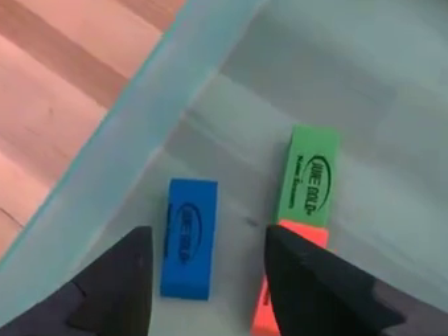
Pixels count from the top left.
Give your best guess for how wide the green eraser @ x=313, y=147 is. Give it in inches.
0.8 in
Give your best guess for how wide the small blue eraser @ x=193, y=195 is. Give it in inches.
0.8 in
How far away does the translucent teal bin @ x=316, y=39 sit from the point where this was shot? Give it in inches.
7.6 in
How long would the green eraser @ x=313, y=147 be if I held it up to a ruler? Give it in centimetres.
4.0 cm
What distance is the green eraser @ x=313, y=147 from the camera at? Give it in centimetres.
17.8 cm
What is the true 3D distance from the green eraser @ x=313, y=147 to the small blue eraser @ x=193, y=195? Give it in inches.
2.1 in
